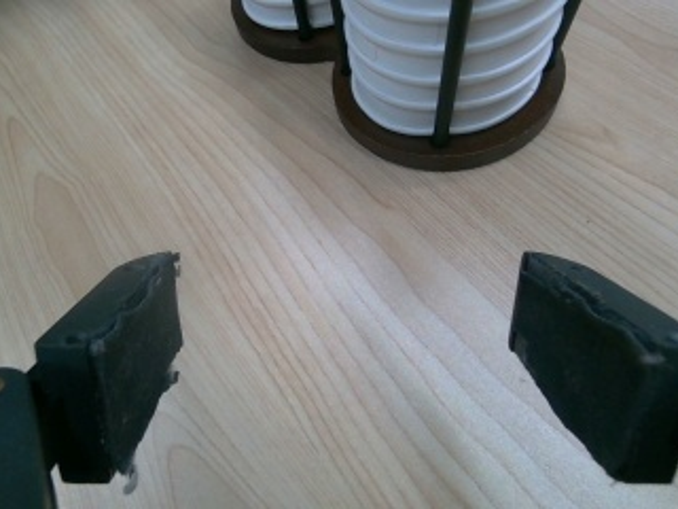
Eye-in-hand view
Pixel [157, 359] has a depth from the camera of 3.2 in.
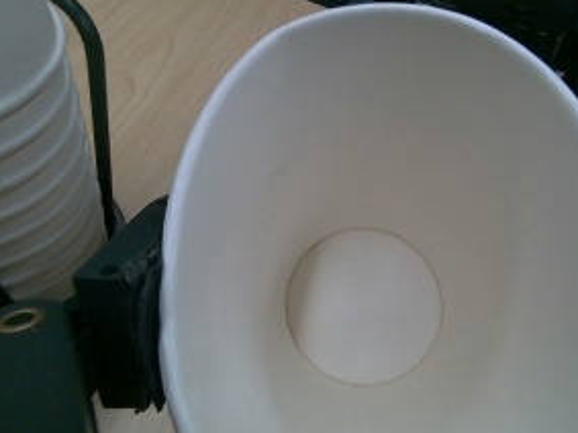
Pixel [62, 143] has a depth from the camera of 6.6 in.
